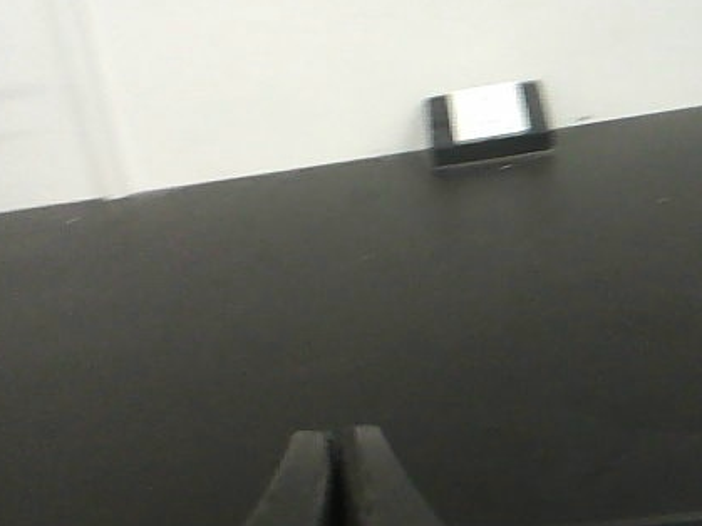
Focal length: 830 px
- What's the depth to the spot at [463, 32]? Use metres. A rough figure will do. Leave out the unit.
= 1.06
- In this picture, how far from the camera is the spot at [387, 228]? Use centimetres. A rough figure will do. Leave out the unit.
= 86
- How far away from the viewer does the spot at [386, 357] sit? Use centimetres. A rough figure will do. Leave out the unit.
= 62
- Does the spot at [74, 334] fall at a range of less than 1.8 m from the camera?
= Yes.
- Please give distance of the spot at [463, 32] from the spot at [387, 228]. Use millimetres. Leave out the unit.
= 341
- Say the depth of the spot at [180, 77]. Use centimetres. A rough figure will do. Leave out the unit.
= 109
